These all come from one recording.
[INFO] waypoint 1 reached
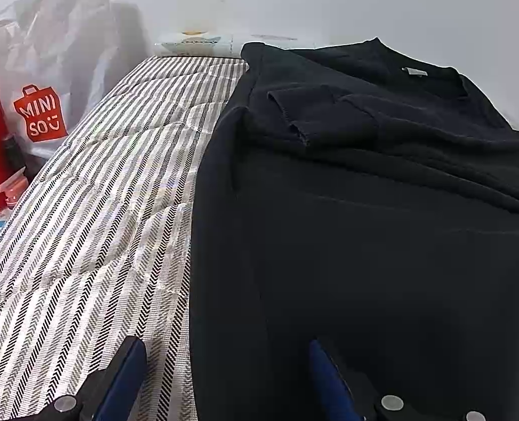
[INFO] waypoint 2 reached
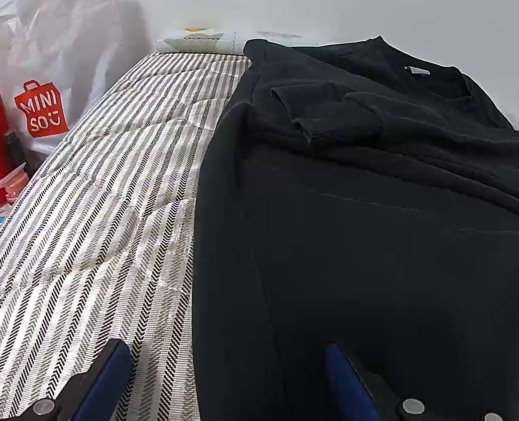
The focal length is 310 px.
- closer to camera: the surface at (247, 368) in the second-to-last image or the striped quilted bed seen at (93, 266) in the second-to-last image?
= surface at (247, 368) in the second-to-last image
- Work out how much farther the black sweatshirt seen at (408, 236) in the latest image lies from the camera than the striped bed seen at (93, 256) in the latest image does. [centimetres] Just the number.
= 2.7
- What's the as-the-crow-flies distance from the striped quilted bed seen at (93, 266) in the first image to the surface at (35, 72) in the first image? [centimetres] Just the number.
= 38.1
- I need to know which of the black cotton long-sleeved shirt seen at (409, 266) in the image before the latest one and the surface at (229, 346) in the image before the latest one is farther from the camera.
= black cotton long-sleeved shirt seen at (409, 266) in the image before the latest one
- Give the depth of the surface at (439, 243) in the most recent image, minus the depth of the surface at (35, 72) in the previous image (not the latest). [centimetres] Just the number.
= -16.1
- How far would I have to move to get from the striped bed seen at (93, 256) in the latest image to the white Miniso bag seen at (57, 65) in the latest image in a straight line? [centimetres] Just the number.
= 36.3
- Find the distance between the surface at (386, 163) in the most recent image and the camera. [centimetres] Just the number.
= 21.1
